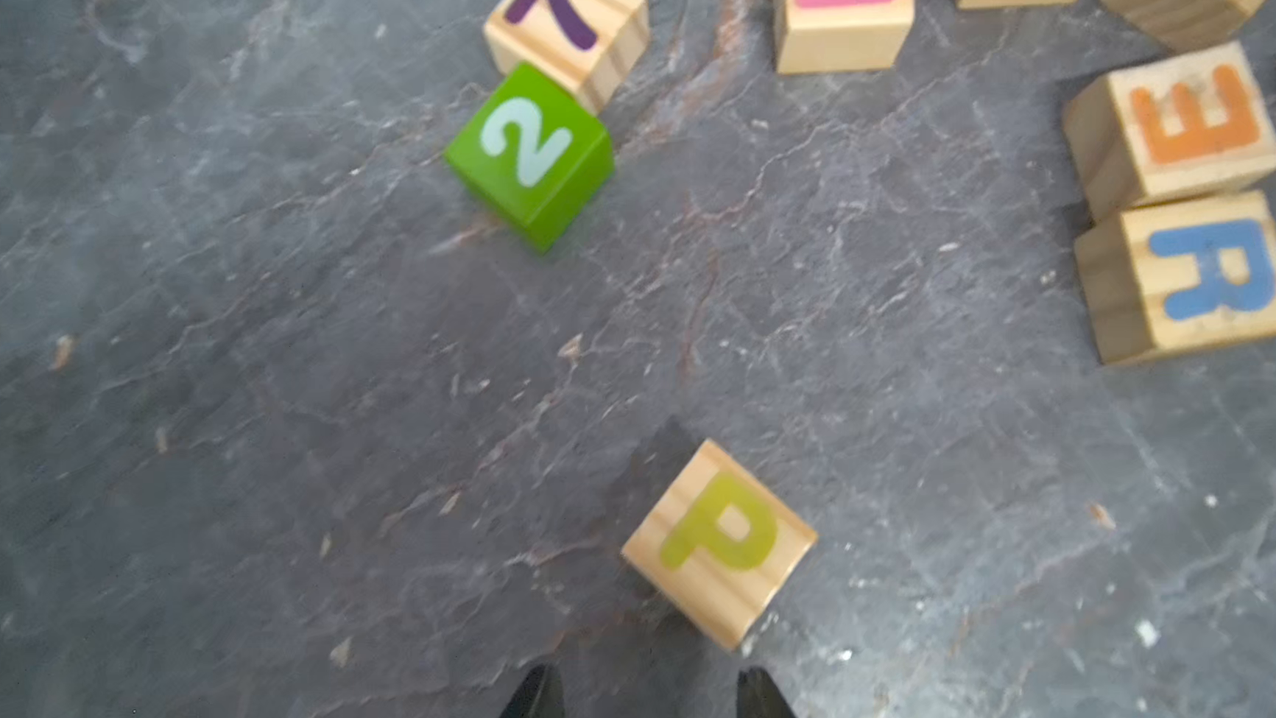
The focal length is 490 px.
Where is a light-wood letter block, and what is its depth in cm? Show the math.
Location: (1184, 275)
Edges: (1172, 204), (1201, 349)
Size in pixels = √((1201 - 1172)² + (349 - 204)²) = 148 px
Real size ≈ 3.0 cm
Distance from the camera = focal length × real size / size in pixels = 490 × 3.0 / 148 = 9.9 cm
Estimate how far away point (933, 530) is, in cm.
11.5
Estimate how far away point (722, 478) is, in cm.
10.6
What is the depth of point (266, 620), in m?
0.122
